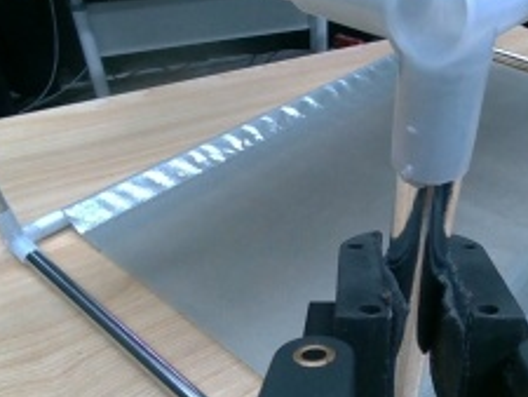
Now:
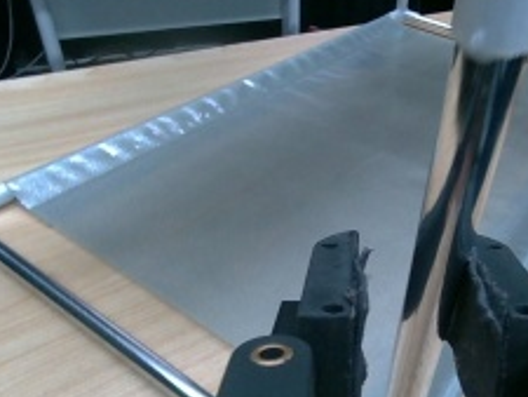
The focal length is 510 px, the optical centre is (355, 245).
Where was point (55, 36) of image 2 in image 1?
[97, 55]
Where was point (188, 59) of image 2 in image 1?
[232, 78]
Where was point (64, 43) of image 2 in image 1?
[105, 60]
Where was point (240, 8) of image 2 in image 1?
[270, 20]
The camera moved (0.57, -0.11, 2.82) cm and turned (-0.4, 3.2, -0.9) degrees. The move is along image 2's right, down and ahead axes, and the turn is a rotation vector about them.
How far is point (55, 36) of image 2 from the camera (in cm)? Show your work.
Same point in image 1: (97, 55)
Lens distortion: small
Corrected for the turn = (97, 55) rotated by (0.4, -3.2, 0.9) degrees = (63, 41)
Parallax in x = 63 − 55 = 8 px, too small to triangulate
Estimated depth ≈ 134.5 cm
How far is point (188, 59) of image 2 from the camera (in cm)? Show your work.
Same point in image 1: (232, 78)
Lens distortion: small
Corrected for the turn = (232, 78) rotated by (0.4, -3.2, 0.9) degrees = (204, 69)
Parallax in x = 204 − 188 = 16 px
Pixels from centre = 204 − 355 = -151 px
Depth = (focal length × move right − pixels from centre × move ahead) / parallax = (510 × 0.57 − (-151) × 2.82) / 16 = (290.7 − (-425.82)) / 16 = 716.52 / 16 = 44.8 cm
